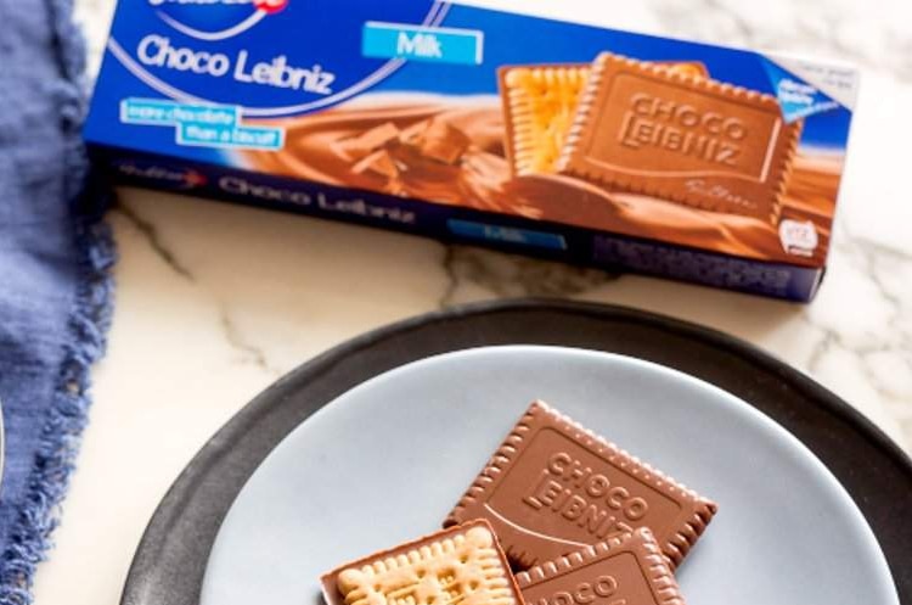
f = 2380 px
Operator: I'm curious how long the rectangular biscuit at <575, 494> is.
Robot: Probably 0.063 m.
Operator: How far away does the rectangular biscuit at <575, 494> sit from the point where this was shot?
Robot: Approximately 0.623 m.
